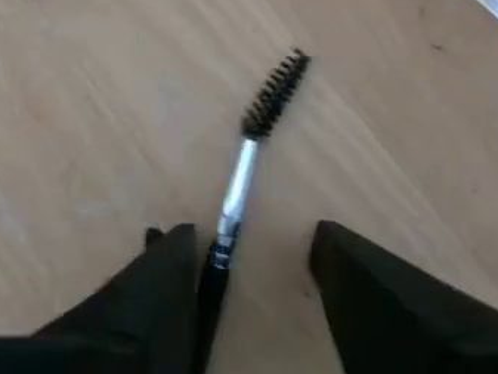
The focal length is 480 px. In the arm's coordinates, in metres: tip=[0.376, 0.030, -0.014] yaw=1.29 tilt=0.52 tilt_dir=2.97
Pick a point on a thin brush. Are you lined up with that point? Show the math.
Thin brush: at (241, 164)
Where the gripper would land: (254, 240)
Error right in the picture ≈ -0.003 m
Error up in the picture ≈ 0.016 m
Picture right, in the arm's axes = (cos(yaw), sin(yaw)) = (cos(1.29), sin(1.29)) = (0.277, 0.961)
Picture up, in the arm's axes = (-sin(yaw), cos(yaw)) = (-0.961, 0.277)
Move = error right * picture right + error up * picture up = -0.003 * (0.277, 0.961) + 0.016 * (-0.961, 0.277) = (-0.016, 0.002) m
Goal = tip + move = (0.376, 0.030) + (-0.016, 0.002) = (0.360, 0.032) m
Length of the move = sqrt((-0.016)^2 + 0.002^2) = 0.016 m
Lined up (within 0.02 m)? 0.016 < 0.02, so yes
